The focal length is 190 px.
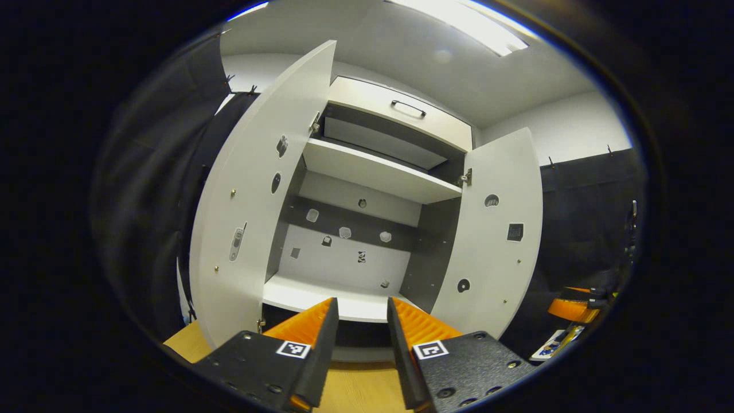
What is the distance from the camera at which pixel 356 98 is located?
0.866 ft

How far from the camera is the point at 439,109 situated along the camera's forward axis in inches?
11.83

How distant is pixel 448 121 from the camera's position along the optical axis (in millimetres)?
295

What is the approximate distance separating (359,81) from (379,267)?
0.519 m

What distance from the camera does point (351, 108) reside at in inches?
10.48

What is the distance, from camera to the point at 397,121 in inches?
10.97

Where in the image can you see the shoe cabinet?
(367,229)

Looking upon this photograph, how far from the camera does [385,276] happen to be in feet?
1.641

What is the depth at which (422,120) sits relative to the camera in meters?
0.286

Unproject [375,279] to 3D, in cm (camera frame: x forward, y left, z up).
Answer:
(49.3, -2.8, -22.9)

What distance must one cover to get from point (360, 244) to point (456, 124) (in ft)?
1.320

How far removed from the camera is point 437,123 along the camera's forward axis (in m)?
0.292

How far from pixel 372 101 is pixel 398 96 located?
0.196 ft

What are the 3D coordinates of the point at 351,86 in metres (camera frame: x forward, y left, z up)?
(0.266, 0.026, 0.254)

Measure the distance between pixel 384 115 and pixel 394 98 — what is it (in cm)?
5.8
